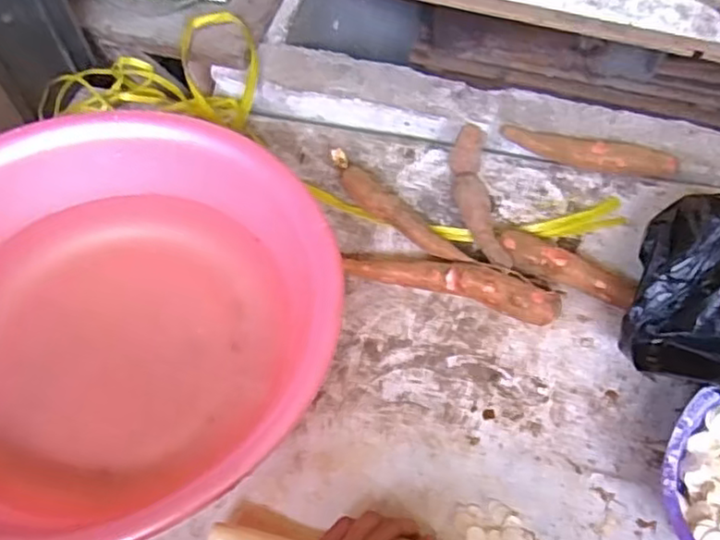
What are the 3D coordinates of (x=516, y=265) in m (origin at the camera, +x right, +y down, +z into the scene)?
(0.163, -0.002, 0.665)

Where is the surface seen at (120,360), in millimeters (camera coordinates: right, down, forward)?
(-227, 90, 631)

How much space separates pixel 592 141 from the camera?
29.52 inches

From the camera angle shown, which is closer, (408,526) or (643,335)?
(408,526)

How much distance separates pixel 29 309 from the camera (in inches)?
25.32

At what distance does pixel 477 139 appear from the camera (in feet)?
2.45

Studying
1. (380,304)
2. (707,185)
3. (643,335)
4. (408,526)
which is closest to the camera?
(408,526)

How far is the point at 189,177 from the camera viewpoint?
67.5 cm

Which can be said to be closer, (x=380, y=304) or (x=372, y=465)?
(x=372, y=465)

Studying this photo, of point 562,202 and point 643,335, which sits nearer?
point 643,335

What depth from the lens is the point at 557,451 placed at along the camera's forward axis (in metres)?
0.57

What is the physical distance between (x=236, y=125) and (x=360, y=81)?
0.529 ft

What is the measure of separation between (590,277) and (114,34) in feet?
2.19

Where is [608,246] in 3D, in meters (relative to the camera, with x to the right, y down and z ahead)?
(0.272, -0.023, 0.697)

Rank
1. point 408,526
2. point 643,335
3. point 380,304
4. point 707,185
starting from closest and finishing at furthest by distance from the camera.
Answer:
1. point 408,526
2. point 643,335
3. point 380,304
4. point 707,185

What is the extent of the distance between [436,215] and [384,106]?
0.18 meters

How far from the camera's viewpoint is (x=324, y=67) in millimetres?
843

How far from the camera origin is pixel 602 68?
161.4 cm

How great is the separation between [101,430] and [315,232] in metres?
0.26

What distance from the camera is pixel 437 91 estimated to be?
82.7 centimetres

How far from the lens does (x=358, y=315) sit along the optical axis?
66.3 cm

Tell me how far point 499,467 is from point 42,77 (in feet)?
2.16

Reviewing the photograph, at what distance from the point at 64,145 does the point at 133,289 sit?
14.9 cm
